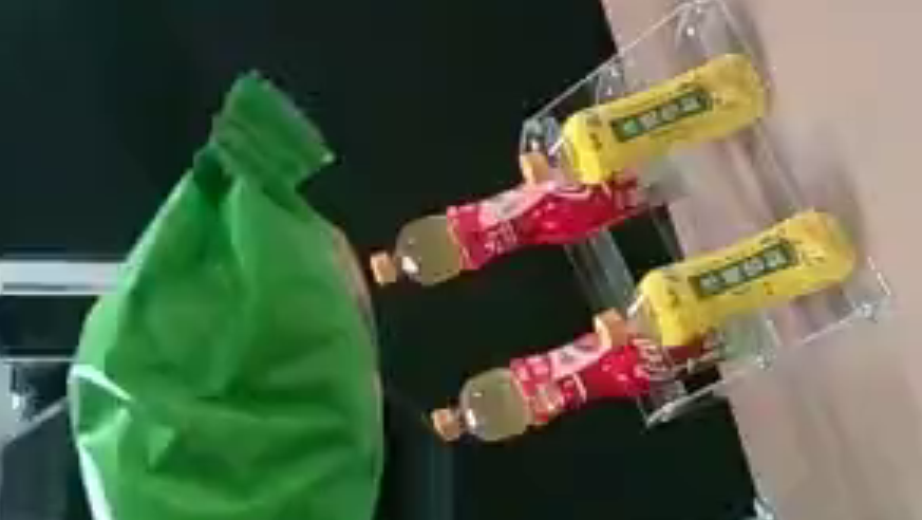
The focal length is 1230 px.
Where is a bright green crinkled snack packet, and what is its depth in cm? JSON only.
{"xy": [226, 372], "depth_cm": 12.1}
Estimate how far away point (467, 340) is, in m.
1.420
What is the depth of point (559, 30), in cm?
140.6
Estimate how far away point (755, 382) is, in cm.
140.8
